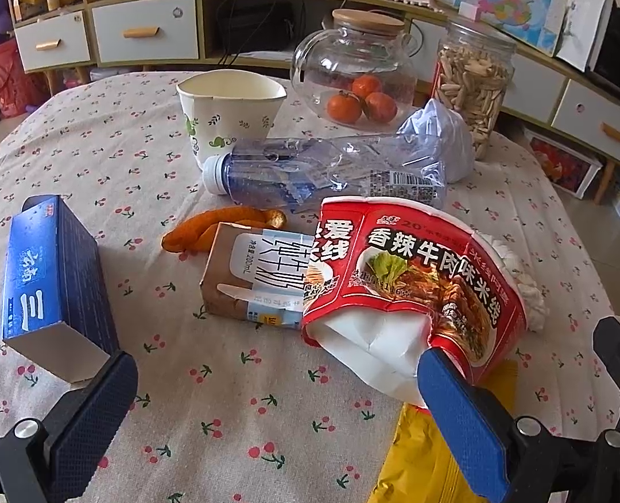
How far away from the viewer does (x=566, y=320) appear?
235 millimetres

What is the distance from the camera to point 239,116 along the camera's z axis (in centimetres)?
25.1

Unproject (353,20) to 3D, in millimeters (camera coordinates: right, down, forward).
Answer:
(51, -245, 317)

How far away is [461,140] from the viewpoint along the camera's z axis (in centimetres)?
30.3

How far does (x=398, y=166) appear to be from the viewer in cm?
22.1

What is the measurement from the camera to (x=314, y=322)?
16.7 cm

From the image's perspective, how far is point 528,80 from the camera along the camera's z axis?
74.8cm

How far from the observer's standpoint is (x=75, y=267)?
0.170 meters

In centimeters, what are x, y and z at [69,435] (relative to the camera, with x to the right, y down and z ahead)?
(-5.4, 4.2, 5.9)

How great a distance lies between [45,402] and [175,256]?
134mm

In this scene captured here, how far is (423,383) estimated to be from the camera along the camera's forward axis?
0.355 ft

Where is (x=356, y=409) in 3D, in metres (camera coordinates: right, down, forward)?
(0.027, 0.087, 0.182)

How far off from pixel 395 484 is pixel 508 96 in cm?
99.1

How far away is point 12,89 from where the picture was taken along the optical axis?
95.0 cm

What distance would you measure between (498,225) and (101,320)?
1.084ft

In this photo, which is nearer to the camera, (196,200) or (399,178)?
(399,178)

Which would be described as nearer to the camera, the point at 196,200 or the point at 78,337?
the point at 78,337

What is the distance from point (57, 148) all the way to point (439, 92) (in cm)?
43.8

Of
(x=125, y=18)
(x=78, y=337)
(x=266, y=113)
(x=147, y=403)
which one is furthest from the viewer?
(x=125, y=18)

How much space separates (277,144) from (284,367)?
15.3 centimetres

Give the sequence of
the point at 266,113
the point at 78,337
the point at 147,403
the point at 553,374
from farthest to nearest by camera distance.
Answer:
1. the point at 266,113
2. the point at 553,374
3. the point at 147,403
4. the point at 78,337

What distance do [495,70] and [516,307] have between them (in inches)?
10.44

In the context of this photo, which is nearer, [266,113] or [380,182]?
[380,182]
